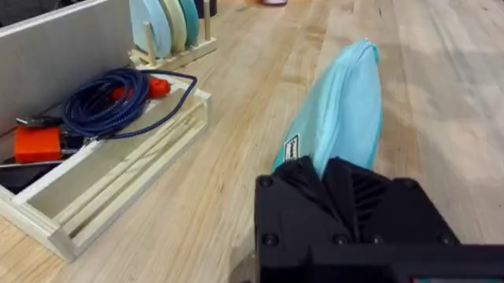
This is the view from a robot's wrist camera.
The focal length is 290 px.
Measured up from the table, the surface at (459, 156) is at 0.000 m.
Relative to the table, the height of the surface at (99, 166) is 0.023 m.
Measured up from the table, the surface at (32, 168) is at 0.031 m.
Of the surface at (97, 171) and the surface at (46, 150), the surface at (46, 150) is higher.
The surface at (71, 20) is 0.110 m above the table.
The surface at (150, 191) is 0.000 m above the table.
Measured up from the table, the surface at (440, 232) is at 0.127 m.
